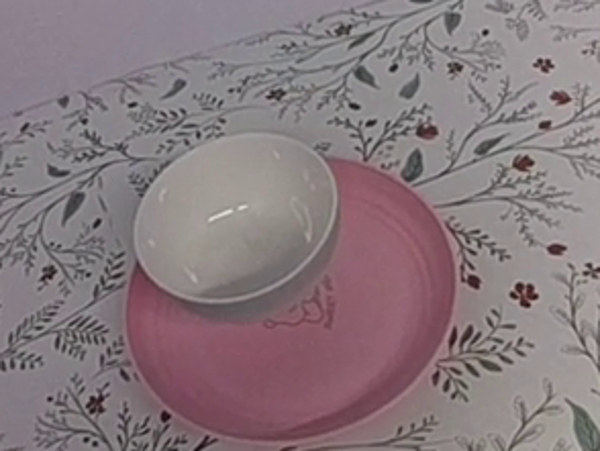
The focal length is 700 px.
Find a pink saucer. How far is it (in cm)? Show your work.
Position in the image: (298, 374)
Edge pixels: (157, 397), (448, 235)
Size in pixels = √((448 - 157)² + (397 - 235)²) = 333 px
Physical size ≈ 19.0 cm
Distance from the camera = focal length · physical size / size in pixels = 700 · 19.0 / 333 = 39.9 cm
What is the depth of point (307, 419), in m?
0.36
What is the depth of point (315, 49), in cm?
57.5
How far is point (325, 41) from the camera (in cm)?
58.2
